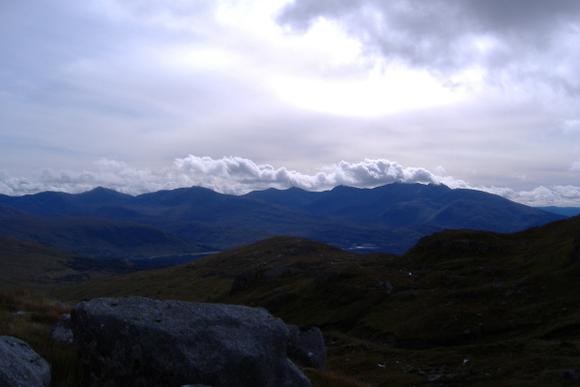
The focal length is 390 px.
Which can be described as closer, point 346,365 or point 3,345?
point 3,345

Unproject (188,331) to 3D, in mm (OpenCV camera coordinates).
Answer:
(-3191, 4352, 12195)

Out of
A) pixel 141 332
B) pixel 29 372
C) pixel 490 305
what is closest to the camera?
pixel 29 372

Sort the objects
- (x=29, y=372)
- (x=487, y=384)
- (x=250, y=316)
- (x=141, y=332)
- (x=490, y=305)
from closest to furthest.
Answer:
(x=29, y=372)
(x=141, y=332)
(x=250, y=316)
(x=487, y=384)
(x=490, y=305)

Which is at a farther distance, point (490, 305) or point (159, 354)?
point (490, 305)

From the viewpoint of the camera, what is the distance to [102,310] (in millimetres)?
12484

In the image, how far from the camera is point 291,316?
73375mm

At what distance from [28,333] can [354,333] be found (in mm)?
50961

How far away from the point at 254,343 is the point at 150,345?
10.8 feet

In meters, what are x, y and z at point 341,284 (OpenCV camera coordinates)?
(10.32, 18.22, 77.00)

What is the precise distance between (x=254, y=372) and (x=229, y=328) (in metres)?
1.69

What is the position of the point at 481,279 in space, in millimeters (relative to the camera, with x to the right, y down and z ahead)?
(31207, 13913, 62781)

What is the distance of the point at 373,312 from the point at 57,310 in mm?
50857

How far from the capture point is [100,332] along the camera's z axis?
11.9 meters

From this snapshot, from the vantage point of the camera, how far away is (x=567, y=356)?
30875 millimetres

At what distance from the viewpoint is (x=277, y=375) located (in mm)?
12695

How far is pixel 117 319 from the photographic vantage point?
12008 millimetres

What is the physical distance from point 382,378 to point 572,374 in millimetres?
14042

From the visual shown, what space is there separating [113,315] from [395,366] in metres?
34.4

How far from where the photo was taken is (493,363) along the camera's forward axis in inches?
1318

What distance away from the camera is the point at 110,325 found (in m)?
11.9

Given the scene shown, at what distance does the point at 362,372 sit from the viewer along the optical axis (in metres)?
37.5

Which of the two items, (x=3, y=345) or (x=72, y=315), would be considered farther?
(x=72, y=315)
